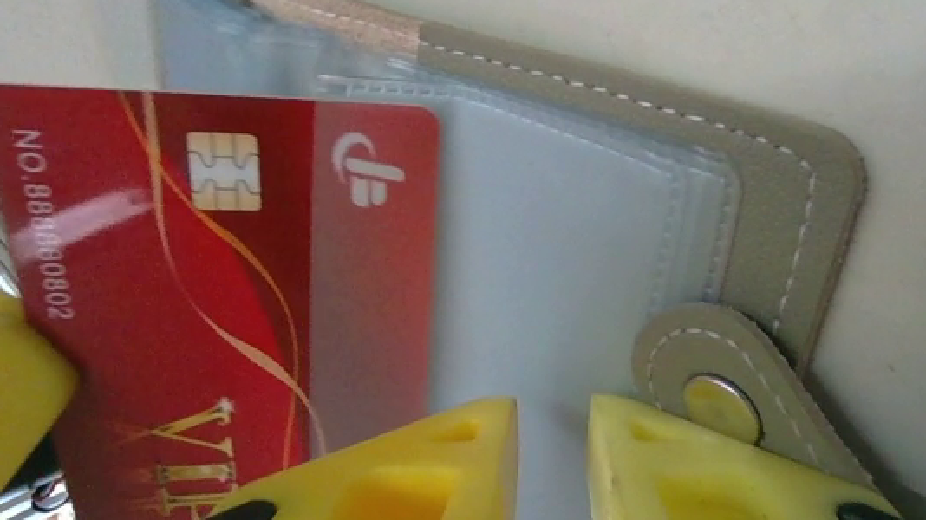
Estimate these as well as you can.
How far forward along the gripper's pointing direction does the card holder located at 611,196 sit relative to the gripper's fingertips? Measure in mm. approx. 7 millimetres
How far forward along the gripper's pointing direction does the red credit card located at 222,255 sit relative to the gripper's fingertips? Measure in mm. approx. 14 millimetres
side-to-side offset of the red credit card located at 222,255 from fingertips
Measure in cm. left by 4.8 centimetres
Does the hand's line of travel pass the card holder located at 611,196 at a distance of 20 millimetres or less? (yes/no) no
